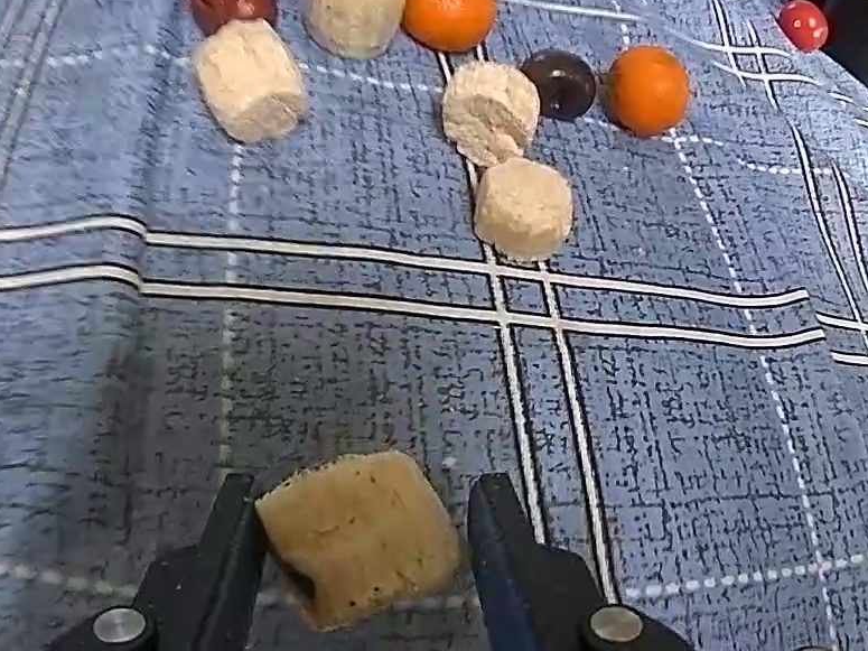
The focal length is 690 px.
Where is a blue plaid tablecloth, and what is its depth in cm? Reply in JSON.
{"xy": [652, 410], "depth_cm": 17.1}
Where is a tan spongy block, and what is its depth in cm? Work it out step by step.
Pixel: (361, 539)
Endpoints: (281, 566), (443, 505)
Size in the image = √((443 - 281)² + (566 - 505)²) = 173 px
Actual size ≈ 2.8 cm
Depth = focal length · actual size / size in the image = 690 · 2.8 / 173 = 11.2 cm
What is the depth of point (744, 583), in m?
0.148
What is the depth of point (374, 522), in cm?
10.7
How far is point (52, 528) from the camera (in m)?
0.125
